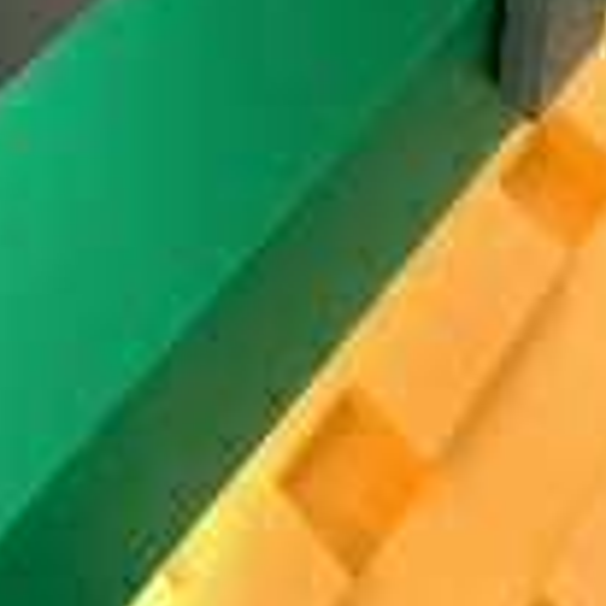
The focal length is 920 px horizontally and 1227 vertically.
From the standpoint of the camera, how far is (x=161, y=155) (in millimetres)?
110

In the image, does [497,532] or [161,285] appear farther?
[497,532]

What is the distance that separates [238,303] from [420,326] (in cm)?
18.0

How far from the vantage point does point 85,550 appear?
0.108 m

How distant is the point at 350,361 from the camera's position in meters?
0.285

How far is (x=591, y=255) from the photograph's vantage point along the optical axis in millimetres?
299

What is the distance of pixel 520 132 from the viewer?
12.48 inches

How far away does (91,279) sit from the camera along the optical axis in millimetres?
104

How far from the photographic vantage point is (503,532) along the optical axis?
0.888 ft

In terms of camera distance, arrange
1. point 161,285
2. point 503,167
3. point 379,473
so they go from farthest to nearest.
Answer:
point 503,167 → point 379,473 → point 161,285

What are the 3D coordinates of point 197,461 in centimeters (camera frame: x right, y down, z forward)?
(-1.3, 1.4, 11.8)

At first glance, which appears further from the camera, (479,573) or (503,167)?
(503,167)

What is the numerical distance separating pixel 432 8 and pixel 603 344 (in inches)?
7.67

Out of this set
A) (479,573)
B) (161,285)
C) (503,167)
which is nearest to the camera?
(161,285)

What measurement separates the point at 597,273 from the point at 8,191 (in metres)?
0.230

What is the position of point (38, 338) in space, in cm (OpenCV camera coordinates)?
(-2.8, 0.3, 10.2)

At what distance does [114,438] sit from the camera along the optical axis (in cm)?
10.1

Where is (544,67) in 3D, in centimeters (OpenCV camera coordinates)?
(3.2, -2.4, 11.9)

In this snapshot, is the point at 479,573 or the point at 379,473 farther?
the point at 379,473

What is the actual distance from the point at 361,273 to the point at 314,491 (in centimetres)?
16.7

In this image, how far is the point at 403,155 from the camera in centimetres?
12.0

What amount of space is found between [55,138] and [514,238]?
0.669ft

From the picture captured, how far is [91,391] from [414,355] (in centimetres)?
18.8
